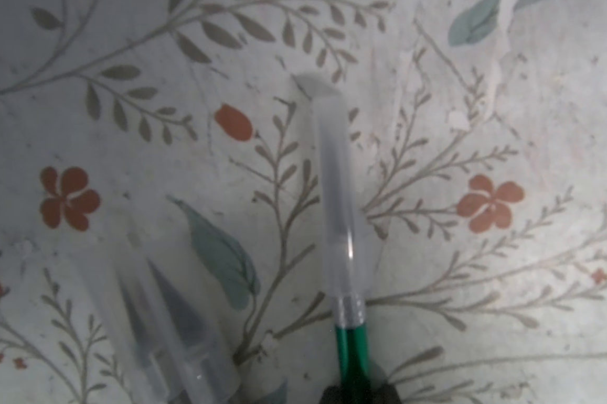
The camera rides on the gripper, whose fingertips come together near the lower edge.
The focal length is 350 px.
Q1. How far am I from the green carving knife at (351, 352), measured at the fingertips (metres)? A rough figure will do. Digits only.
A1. 0.02

